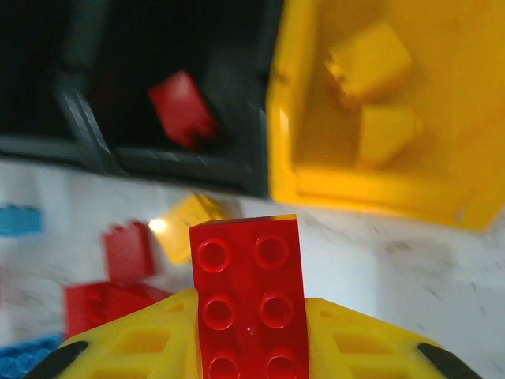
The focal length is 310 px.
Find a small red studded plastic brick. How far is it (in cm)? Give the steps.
Position in the image: (246, 260)
Endpoints: (198, 305), (303, 296)
Size in pixels = sqrt((303 - 198)^2 + (305 - 296)^2) = 105 px
Actual size: about 2.9 cm
Distance from the camera = focal length * actual size / size in pixels = 310 * 2.9 / 105 = 8.6 cm
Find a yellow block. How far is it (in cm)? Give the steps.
Position in the image: (197, 209)
Endpoints: (161, 246), (220, 207)
Size in pixels = sqrt((220 - 161)^2 + (246 - 207)^2) = 71 px
Actual size: about 4.6 cm
Distance from the camera = focal length * actual size / size in pixels = 310 * 4.6 / 71 = 20.1 cm
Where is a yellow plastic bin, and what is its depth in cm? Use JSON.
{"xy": [387, 100], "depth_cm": 21.6}
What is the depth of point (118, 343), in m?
0.065
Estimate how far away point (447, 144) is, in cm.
20.4
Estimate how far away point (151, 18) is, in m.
0.230
